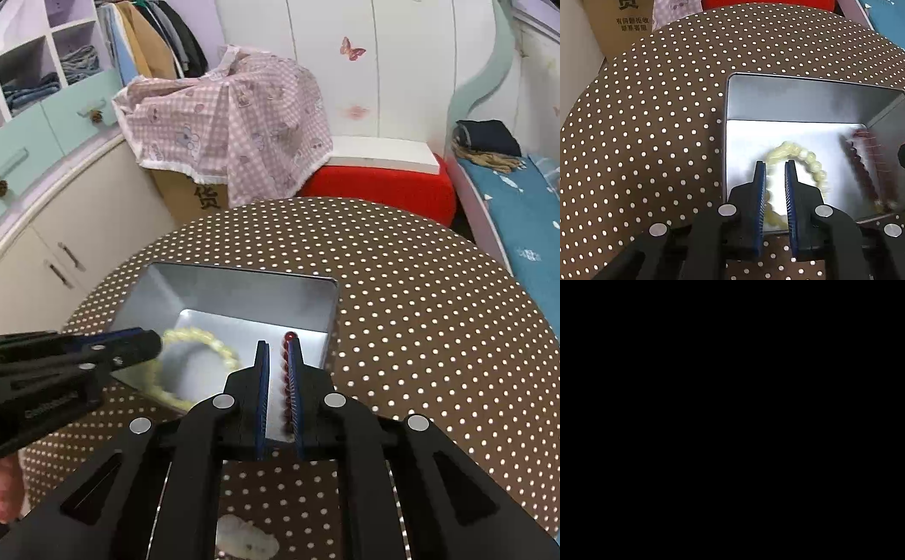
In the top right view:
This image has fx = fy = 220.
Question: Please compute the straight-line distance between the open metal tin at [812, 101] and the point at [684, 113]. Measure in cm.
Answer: about 11.2 centimetres

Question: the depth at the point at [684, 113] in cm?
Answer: about 20.1 centimetres

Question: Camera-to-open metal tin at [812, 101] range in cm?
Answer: about 16.3 centimetres

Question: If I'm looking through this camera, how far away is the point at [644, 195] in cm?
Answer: about 17.3 centimetres

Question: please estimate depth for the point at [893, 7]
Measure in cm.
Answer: about 81.7 centimetres

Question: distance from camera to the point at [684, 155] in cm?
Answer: about 18.7 centimetres

